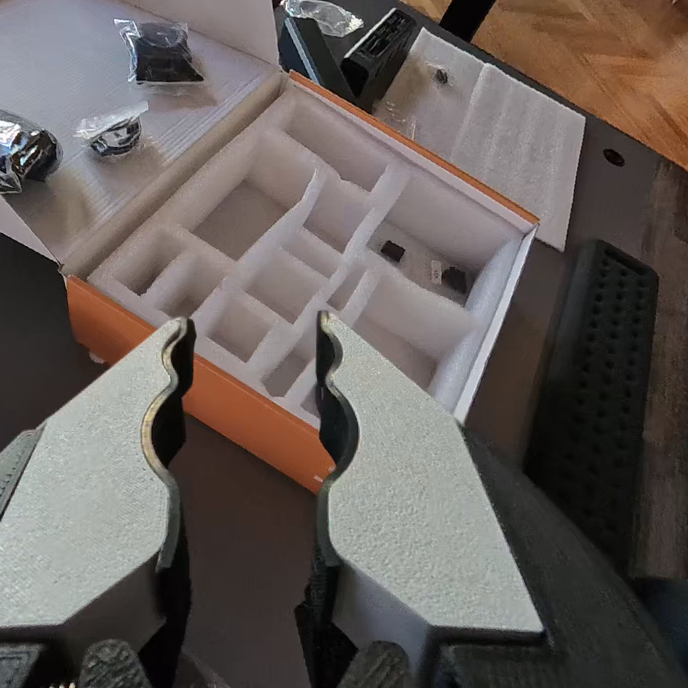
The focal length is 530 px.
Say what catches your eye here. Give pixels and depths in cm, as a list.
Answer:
- foam tray [488, 293]: 49.8 cm

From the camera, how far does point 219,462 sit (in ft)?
1.28

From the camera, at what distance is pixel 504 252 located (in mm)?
540

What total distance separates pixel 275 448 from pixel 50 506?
31.3 cm

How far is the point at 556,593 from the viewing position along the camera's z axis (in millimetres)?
71

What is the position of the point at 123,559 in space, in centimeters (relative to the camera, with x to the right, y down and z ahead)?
(-3.0, 2.9, 6.6)

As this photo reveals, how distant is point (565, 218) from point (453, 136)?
0.17 meters

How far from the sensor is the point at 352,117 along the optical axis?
0.54 m

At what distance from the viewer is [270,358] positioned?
0.38 m

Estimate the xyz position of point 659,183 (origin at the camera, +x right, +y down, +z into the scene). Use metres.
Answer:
(1.251, -0.639, 2.442)

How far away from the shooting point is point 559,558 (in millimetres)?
75

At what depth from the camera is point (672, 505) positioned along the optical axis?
1.58m

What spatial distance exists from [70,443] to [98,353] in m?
0.34

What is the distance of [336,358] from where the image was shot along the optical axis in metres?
0.12
